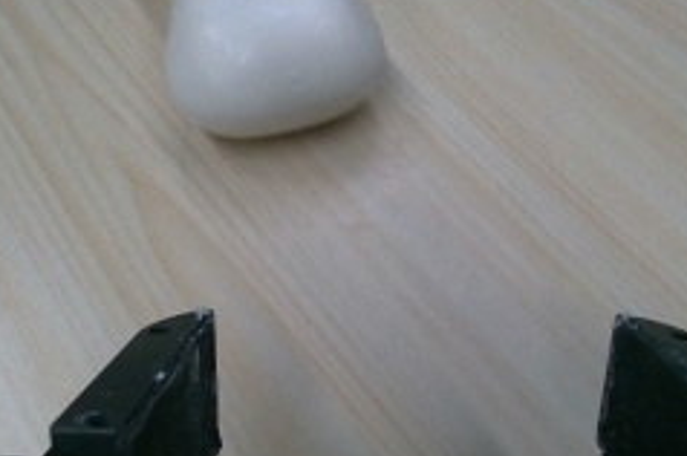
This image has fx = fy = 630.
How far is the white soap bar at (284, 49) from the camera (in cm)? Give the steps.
Physical span ≈ 4.8 cm
Opposite edges: (168, 49), (382, 49)
Span in pixels = 382 − 168 = 214 px
Distance = focal length × physical span / span in pixels = 630 × 4.8 / 214 = 14.1 cm
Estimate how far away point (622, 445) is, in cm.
9.0
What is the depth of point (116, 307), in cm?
14.2
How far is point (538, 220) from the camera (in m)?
0.151
